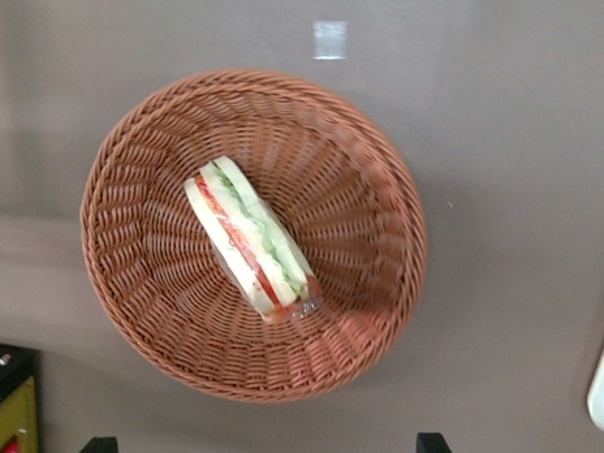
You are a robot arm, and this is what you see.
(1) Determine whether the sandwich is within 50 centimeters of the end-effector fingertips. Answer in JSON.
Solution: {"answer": true}
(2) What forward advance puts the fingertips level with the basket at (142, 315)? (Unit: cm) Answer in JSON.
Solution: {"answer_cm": 30.9}
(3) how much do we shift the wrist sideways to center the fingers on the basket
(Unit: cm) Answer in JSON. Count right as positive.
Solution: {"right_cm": -13.7}
